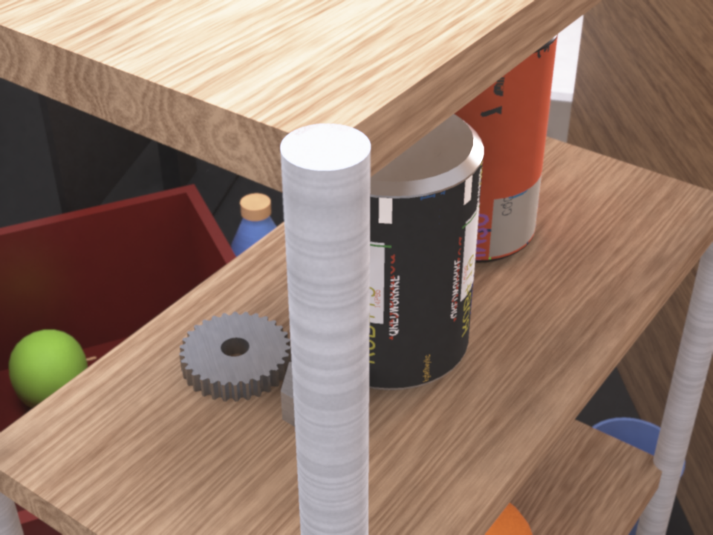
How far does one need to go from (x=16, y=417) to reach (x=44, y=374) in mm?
77

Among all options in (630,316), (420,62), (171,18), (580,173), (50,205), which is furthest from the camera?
(50,205)

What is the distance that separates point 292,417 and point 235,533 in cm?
6.1

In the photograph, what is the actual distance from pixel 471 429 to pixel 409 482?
0.132 ft

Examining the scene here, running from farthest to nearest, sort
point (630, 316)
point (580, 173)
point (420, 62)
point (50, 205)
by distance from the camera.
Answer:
point (50, 205) > point (580, 173) > point (630, 316) > point (420, 62)

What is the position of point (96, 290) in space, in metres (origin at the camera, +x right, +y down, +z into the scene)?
(-0.272, 0.024, 1.141)

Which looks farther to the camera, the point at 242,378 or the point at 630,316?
the point at 630,316

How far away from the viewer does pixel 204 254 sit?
110.8 centimetres

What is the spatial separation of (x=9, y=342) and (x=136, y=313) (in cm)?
13.4

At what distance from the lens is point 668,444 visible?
2.347ft

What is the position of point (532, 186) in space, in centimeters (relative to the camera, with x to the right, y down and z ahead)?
(8.7, -4.0, 54.1)

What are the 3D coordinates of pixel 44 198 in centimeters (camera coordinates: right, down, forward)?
(-40.7, -9.0, 141.7)

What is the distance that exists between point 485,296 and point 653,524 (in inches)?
12.35

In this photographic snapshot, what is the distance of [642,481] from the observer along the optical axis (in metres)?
0.723

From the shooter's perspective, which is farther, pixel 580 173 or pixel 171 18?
pixel 580 173

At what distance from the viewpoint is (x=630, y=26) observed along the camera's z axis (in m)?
1.577

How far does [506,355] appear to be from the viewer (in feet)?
1.651

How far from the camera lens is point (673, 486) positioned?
73.8 cm

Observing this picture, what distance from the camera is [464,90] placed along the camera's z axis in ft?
0.932

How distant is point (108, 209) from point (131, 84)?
84.8 centimetres

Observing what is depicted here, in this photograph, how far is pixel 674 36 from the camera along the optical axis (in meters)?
1.423

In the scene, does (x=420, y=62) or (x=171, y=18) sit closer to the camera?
(x=420, y=62)

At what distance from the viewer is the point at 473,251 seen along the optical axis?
1.520ft
